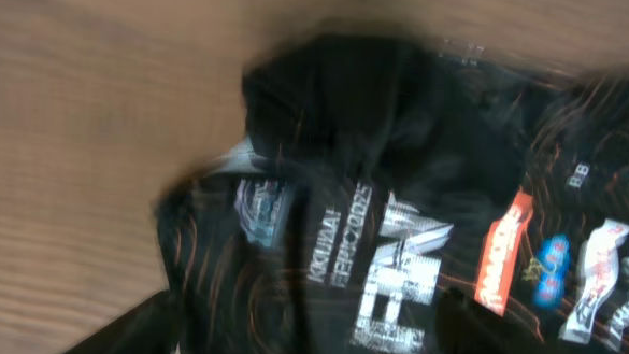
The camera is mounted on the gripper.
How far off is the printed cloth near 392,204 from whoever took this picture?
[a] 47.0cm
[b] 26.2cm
b
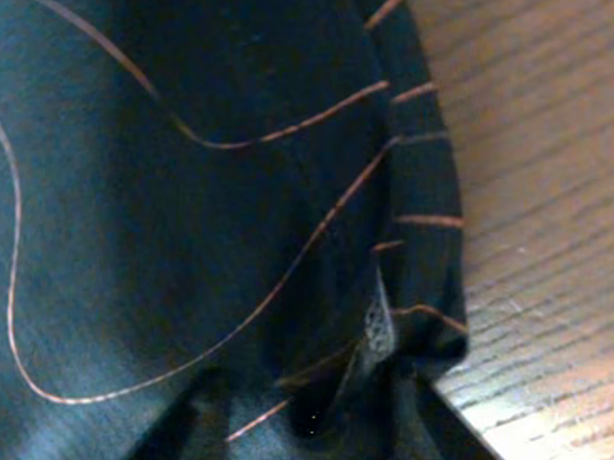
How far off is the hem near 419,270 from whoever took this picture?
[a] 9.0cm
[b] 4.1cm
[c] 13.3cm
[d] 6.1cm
a
